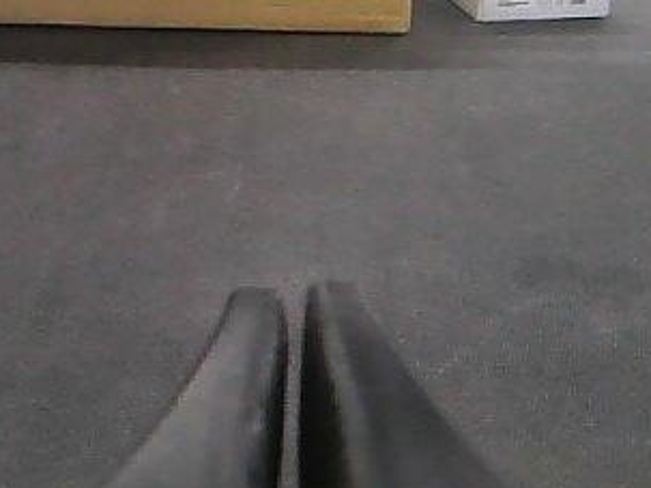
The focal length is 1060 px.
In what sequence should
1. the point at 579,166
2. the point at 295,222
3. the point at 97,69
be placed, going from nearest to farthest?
the point at 295,222 < the point at 579,166 < the point at 97,69

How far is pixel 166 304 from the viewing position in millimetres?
518

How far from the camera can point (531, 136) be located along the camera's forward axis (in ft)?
2.42

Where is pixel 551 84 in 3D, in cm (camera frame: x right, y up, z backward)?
(18.2, 12.8, -85.2)

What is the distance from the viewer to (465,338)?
1.626 feet

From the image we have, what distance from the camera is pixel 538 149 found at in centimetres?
71.7

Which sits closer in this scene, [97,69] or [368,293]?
[368,293]

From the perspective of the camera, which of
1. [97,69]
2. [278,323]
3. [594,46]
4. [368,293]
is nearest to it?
[278,323]

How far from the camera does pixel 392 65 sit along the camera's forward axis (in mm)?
890

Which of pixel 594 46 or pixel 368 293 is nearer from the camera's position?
pixel 368 293

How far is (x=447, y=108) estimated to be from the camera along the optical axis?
790 millimetres

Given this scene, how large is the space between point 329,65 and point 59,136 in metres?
0.26

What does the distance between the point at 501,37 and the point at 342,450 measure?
36.60 inches

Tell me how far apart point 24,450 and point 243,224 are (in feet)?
0.70

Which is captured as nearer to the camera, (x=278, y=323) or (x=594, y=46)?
(x=278, y=323)

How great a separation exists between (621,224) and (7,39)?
58.6 centimetres

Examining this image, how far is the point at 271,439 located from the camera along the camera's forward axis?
8.7 centimetres

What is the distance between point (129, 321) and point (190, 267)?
0.192ft

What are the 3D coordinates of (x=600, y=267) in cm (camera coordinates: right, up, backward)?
(14.2, -1.1, -56.2)

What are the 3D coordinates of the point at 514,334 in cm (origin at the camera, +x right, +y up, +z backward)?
(8.6, -4.0, -50.1)

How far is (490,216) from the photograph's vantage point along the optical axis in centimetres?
61.6

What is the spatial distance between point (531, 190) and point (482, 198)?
3.7 centimetres

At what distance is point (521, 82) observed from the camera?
0.85 meters
